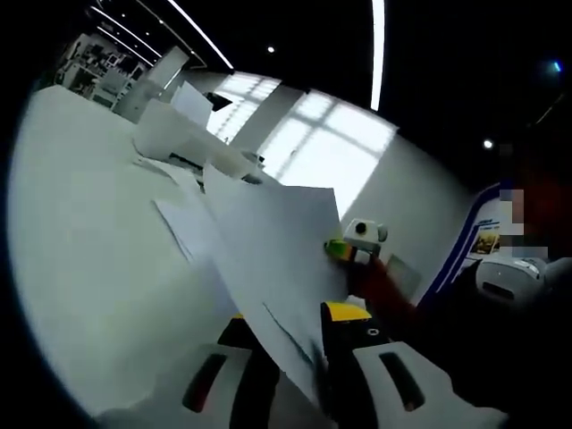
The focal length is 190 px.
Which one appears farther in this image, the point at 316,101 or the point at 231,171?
the point at 316,101

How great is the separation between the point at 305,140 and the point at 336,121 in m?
0.608

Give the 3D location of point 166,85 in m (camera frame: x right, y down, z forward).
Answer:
(-3.731, -3.624, 3.356)

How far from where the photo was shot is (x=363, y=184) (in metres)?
2.502

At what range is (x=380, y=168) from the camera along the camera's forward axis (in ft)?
8.068

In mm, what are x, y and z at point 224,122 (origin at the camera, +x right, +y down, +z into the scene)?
(-1495, -1833, 3273)

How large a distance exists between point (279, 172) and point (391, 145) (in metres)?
1.766

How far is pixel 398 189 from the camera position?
235.8cm

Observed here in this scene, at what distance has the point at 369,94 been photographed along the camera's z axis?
246.6cm

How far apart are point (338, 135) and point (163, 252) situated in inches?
114.16

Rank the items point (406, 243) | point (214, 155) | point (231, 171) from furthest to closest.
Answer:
point (406, 243), point (231, 171), point (214, 155)

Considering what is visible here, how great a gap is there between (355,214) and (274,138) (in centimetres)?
175.6

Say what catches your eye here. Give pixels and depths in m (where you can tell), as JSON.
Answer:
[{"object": "printer", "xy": [183, 138], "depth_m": 0.389}, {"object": "tabletop", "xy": [90, 233]}]

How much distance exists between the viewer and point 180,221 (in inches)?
10.01

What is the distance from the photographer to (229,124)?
3.231 meters

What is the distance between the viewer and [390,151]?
244.5cm

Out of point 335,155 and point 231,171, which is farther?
point 335,155

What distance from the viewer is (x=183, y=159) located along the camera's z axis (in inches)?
19.58
